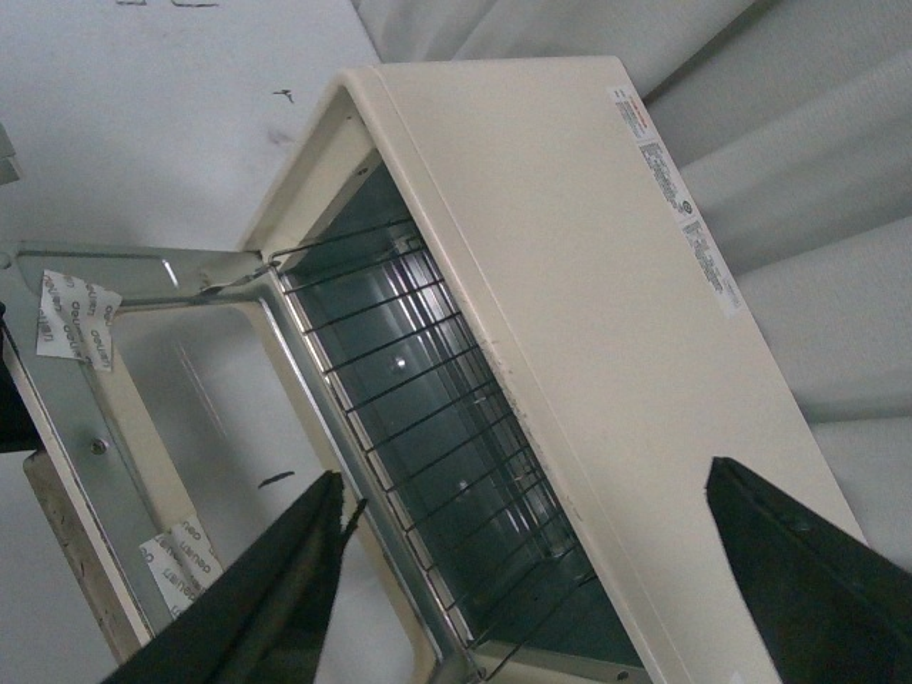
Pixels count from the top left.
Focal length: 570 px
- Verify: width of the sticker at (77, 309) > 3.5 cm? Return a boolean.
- False
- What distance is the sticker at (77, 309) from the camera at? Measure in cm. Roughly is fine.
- 20 cm, roughly.
